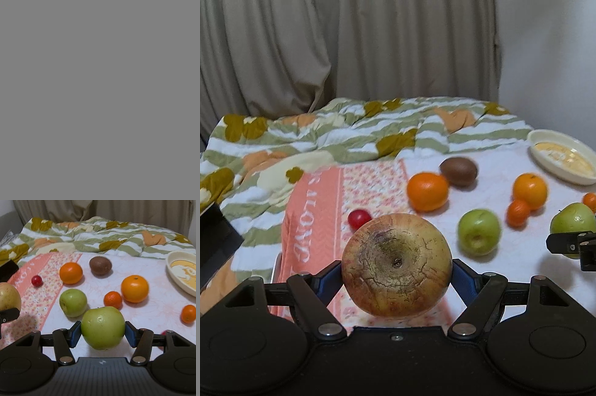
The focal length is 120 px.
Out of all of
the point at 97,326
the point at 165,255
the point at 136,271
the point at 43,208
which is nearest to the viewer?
the point at 97,326

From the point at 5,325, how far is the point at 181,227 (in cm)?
168.4

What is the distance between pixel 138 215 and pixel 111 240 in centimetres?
70.9

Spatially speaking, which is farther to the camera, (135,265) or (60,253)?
(60,253)

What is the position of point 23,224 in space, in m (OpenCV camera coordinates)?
(-1.056, -1.013, 1.271)

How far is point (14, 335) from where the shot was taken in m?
0.217

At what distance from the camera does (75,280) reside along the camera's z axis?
0.287m

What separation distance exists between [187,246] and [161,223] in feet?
2.001

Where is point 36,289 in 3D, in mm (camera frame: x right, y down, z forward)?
(-164, -20, 300)

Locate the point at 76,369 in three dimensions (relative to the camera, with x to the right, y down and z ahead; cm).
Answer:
(-1.0, 3.3, 5.1)

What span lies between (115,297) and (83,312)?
2.72 inches

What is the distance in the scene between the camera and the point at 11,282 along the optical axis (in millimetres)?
304

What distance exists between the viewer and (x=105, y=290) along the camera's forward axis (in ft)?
0.915

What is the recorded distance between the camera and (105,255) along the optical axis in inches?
14.92

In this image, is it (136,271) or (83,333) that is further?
(136,271)

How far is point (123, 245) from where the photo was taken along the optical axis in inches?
26.42

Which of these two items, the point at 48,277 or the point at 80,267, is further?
the point at 48,277

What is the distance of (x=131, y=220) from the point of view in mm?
1194

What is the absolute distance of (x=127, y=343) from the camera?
19.7 centimetres

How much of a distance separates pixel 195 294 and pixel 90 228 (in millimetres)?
1025

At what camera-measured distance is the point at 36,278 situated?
29.4 cm

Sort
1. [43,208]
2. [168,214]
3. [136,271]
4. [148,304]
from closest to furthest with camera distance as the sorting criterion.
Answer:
[148,304], [136,271], [168,214], [43,208]

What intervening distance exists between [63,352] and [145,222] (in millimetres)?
1532
